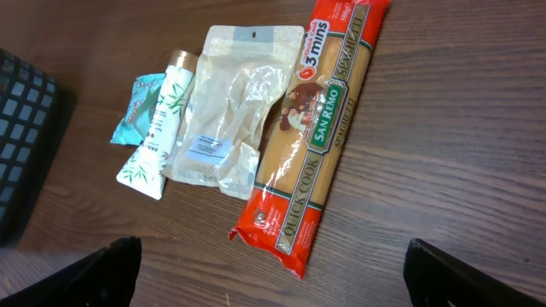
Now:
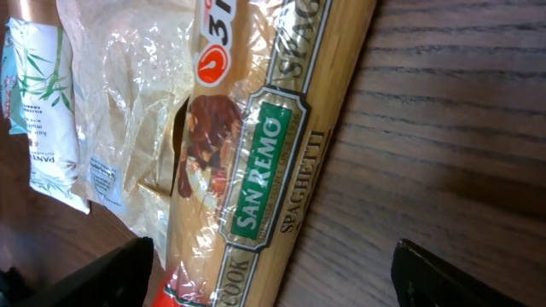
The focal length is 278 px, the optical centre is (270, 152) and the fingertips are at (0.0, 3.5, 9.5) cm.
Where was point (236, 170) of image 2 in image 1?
[317, 111]
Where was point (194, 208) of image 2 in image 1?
[291, 133]
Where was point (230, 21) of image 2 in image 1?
[318, 57]
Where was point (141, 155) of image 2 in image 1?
[243, 129]
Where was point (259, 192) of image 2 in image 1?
[327, 121]
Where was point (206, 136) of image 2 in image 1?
[303, 98]
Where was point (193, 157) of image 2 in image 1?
[294, 109]
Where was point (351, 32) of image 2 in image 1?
[362, 64]
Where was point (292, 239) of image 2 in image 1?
[338, 153]
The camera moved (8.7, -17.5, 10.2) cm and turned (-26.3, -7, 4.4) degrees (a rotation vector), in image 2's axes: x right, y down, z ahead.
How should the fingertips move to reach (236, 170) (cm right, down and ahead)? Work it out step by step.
In image 1: (317, 111)
Lens distortion: small
Without the rotation = (317, 111) rotated by (26.3, 7, -4.4) degrees = (358, -51)
Disparity in y = -51 − 170 = -221 px
Pixels from centre = -51 − 152 = -203 px
Depth = (focal length × move down − pixels from centre × move ahead) / disparity = (278 × (-17.5) − (-203) × 10.2) / (-221) = (-4865 − (-2070.6)) / (-221) = -2794.4 / (-221) = 12.6 cm
Right of the camera = (x − centre x) × depth / focal length = (236 − 270) × 12.6 / 278 = -1.5 cm
Down from the camera = (y − centre y) × depth / focal length = (170 − 152) × 12.6 / 278 = 0.8 cm
From the fingertips = (right, down, depth) − fingertips = (-1.5, 0.8, 12.6) − (0.0, 3.5, 9.5) = (-1.5, -2.7, 3.1) cm
Is that point where the fingertips would close? no
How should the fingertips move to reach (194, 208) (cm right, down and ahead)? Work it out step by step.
In image 1: (291, 133)
Lens distortion: small
Without the rotation = (291, 133) rotated by (26.3, 7, -4.4) degrees = (325, -15)
Disparity in y = -15 − 208 = -223 px
Pixels from centre = -15 − 152 = -167 px
Depth = (focal length × move down − pixels from centre × move ahead) / disparity = (278 × (-17.5) − (-167) × 10.2) / (-223) = (-4865 − (-1703.4)) / (-223) = -3161.6 / (-223) = 14.2 cm
Right of the camera = (x − centre x) × depth / focal length = (194 − 270) × 14.2 / 278 = -3.9 cm
Down from the camera = (y − centre y) × depth / focal length = (208 − 152) × 14.2 / 278 = 2.9 cm
From the fingertips = (right, down, depth) − fingertips = (-3.9, 2.9, 14.2) − (0.0, 3.5, 9.5) = (-3.9, -0.6, 4.7) cm
Is that point where the fingertips would close? no
